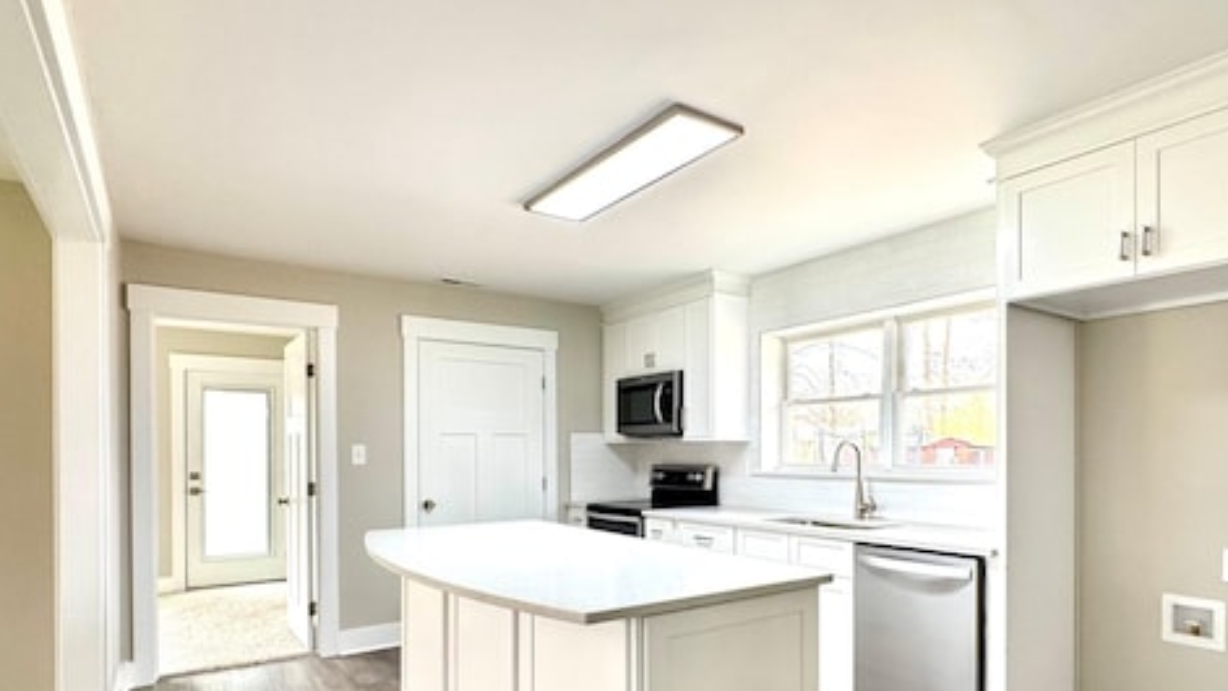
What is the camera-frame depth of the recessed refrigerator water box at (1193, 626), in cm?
265.4
